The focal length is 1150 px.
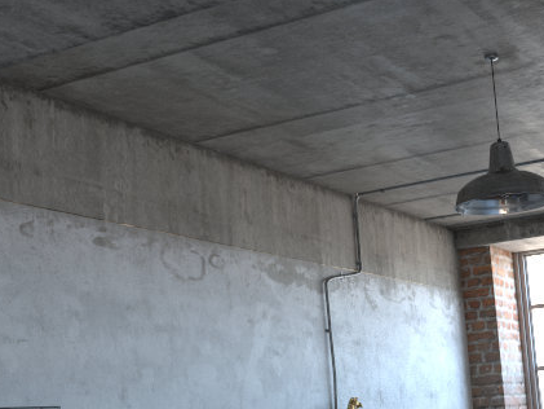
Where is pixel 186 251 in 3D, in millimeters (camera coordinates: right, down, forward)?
(-498, 277, 6695)

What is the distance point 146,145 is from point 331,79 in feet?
3.93

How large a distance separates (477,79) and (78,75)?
2.09m

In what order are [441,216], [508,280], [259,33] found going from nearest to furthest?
[259,33] < [441,216] < [508,280]

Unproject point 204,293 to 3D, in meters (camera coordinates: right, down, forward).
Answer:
(-0.40, 0.53, 6.79)

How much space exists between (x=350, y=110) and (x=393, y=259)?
3.03 meters

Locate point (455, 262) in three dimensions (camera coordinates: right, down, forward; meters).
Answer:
(1.70, 0.54, 10.62)

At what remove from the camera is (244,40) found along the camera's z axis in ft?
17.3

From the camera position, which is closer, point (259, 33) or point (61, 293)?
point (259, 33)

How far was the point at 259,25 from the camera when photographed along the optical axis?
5.10 meters

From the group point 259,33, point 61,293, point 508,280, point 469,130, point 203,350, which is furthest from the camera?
point 508,280

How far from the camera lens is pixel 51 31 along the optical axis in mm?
3667

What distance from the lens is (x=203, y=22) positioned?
5.03 metres

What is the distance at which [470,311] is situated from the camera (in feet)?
34.8

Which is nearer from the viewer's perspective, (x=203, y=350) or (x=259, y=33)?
(x=259, y=33)

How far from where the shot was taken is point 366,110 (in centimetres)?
657

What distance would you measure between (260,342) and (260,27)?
2691 mm

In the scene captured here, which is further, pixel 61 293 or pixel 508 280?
pixel 508 280

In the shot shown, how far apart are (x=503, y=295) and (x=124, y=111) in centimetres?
555

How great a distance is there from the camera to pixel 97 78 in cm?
565

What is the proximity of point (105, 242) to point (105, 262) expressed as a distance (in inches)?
4.2

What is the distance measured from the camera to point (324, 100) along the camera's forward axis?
6305 mm

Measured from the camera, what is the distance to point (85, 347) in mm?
5738
